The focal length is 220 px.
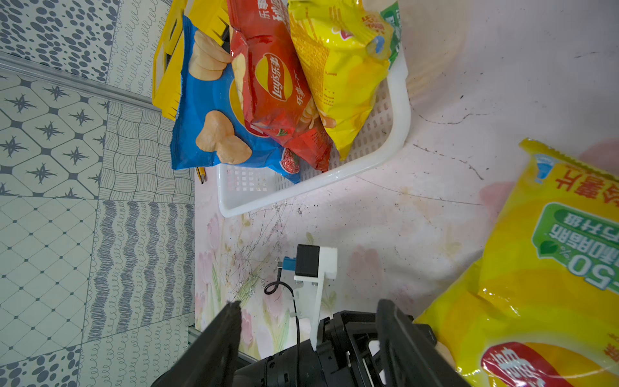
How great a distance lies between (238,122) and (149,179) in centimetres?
65.8

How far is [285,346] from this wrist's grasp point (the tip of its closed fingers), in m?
0.38

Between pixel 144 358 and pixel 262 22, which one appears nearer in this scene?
pixel 262 22

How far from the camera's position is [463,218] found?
228 millimetres

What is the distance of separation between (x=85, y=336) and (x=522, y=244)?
0.90 meters

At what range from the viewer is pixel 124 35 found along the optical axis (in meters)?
0.55

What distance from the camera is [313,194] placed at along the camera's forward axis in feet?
1.25

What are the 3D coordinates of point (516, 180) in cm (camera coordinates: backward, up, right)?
(-20.2, 0.7, 19.6)

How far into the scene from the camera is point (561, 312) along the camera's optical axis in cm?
14.0

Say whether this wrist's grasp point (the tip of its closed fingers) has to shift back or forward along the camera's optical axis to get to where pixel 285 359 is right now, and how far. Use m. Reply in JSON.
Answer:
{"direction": "forward", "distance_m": 0.101}

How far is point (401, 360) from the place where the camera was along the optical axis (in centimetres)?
7.1

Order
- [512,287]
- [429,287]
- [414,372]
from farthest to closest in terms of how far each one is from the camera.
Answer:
[429,287] → [512,287] → [414,372]

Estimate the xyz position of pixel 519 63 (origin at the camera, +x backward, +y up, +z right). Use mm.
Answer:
(-207, 112, 205)

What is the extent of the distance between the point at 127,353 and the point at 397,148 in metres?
0.86

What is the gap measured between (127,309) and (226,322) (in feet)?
2.60

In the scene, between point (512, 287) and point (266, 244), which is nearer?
point (512, 287)

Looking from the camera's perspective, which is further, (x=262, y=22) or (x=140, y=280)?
(x=140, y=280)

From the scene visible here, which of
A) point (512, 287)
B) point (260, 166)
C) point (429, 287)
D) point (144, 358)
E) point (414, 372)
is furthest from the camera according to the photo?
point (144, 358)

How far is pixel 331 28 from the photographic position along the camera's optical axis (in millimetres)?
149

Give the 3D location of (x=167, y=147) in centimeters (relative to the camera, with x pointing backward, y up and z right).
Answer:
(-81.0, 14.4, -51.9)

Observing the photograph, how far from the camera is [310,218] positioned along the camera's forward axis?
1.253 ft

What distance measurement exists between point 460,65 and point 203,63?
0.29 metres

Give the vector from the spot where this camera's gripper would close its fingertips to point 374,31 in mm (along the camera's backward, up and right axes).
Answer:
(-43, 144, 43)

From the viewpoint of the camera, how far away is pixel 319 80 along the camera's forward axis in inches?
7.94

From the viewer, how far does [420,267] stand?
0.25 m

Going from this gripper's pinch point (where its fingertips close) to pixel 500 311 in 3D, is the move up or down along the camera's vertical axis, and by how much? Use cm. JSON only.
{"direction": "down", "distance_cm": 3.6}

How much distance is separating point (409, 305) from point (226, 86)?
1.078ft
